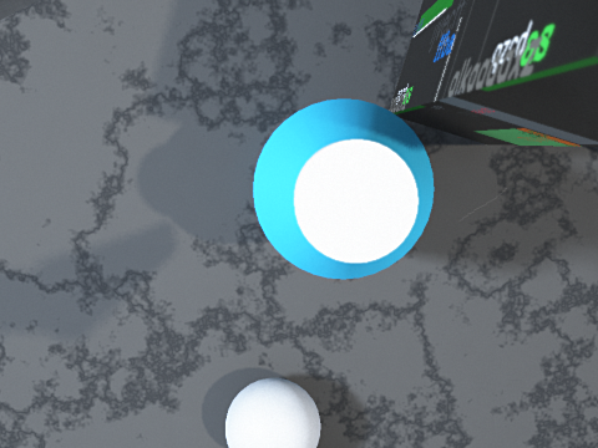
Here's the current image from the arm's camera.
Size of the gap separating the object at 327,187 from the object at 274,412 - 6.0 centimeters
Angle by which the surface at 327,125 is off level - 61 deg
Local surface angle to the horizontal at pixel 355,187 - 0 deg
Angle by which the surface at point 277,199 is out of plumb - 29 deg
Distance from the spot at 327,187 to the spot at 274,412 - 13.3 centimeters
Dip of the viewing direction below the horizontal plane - 83 deg
